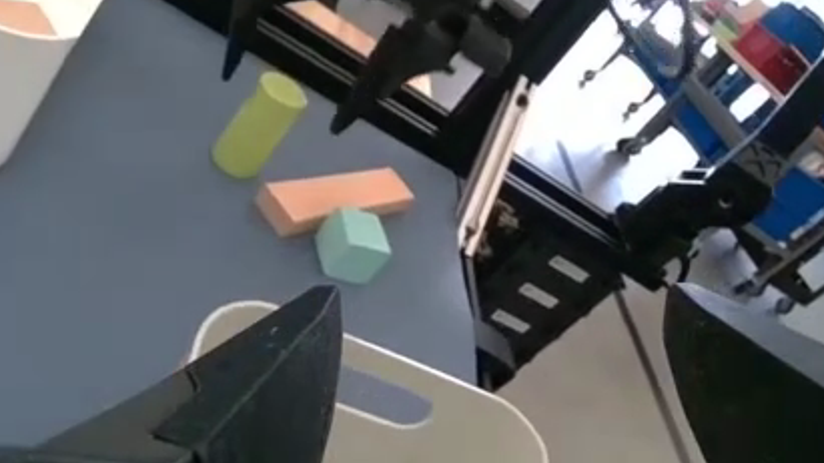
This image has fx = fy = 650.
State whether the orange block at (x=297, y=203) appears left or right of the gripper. left
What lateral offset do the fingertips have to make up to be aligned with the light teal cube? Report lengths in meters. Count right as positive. -0.06
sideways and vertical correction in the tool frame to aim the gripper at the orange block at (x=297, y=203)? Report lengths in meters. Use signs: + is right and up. -0.09, -0.07
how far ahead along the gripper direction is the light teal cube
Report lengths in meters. 0.23
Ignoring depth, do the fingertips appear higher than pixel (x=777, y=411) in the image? yes
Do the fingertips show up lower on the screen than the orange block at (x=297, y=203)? yes
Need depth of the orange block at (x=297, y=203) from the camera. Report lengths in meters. 0.37
